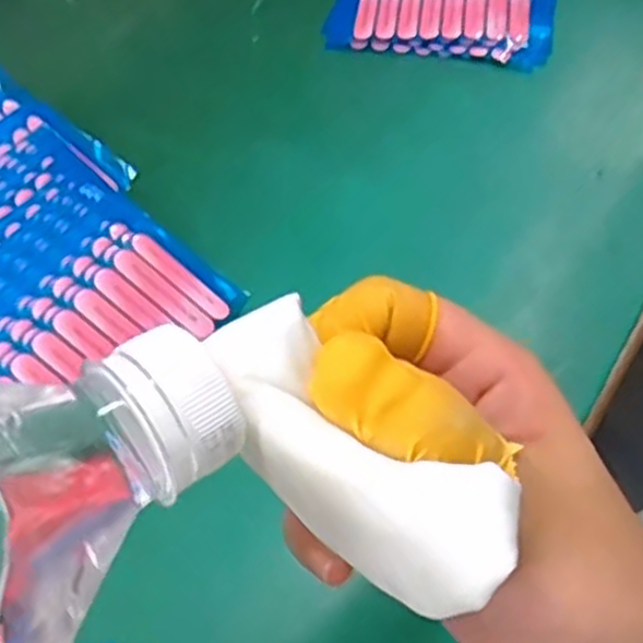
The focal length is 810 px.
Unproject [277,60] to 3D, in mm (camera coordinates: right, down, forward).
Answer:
(-24, -142, 441)

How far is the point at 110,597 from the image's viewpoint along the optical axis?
0.302 meters

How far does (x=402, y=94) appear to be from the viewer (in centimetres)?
41.6

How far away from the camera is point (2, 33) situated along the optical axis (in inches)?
18.68

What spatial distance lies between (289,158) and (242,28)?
0.363ft

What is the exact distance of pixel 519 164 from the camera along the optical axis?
1.307 feet

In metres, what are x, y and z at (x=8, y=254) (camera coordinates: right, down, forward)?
(-0.131, -0.028, 0.341)

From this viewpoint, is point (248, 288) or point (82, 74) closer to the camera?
point (248, 288)

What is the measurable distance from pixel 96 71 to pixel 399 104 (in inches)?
6.87

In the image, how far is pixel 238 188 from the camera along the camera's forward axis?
1.305ft

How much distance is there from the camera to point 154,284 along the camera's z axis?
345 mm

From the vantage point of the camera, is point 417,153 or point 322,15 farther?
point 322,15

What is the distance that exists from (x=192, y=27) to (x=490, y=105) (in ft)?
0.594

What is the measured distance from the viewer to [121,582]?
30.4 cm

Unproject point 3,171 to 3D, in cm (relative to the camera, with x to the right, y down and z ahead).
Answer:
(-14.2, -6.7, 36.4)

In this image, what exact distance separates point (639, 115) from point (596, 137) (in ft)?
0.086

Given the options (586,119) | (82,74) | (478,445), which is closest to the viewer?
(478,445)

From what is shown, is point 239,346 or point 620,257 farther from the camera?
point 620,257

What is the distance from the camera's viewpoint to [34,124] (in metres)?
0.384

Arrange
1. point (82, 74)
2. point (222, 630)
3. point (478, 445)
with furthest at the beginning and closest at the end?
point (82, 74) > point (222, 630) > point (478, 445)

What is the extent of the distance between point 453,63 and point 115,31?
0.198 m

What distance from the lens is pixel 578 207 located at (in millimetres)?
385
